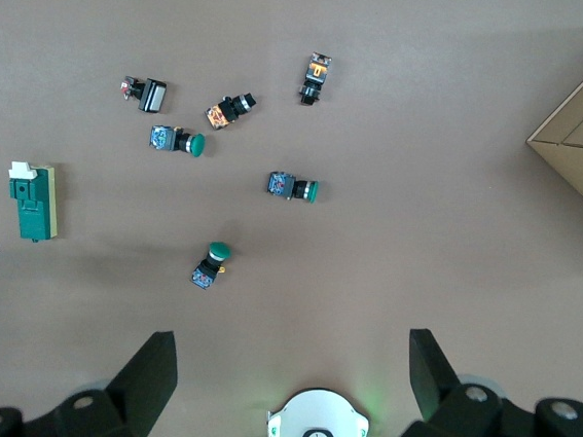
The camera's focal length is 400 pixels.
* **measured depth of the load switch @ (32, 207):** 639 millimetres.
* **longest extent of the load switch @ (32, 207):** 128 millimetres.
